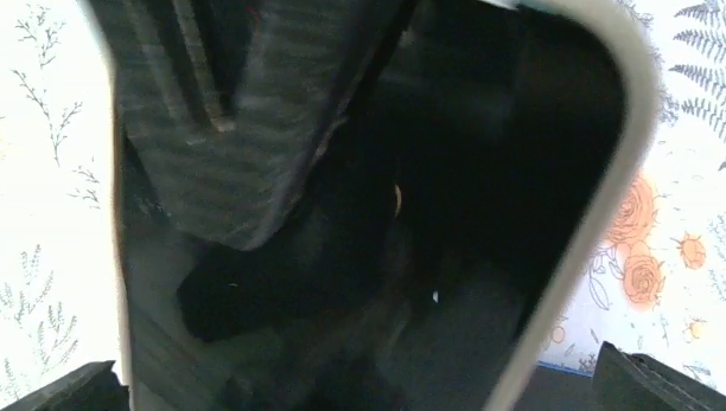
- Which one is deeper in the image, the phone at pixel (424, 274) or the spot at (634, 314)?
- the spot at (634, 314)
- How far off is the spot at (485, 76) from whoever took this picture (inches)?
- roughly 2.4 inches
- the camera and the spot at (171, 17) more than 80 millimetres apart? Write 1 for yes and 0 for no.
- 0
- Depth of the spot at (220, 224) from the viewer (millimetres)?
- roughly 68 millimetres
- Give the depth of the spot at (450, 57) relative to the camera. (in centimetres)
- roughly 6.2 centimetres
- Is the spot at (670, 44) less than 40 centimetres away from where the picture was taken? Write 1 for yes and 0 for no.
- 1
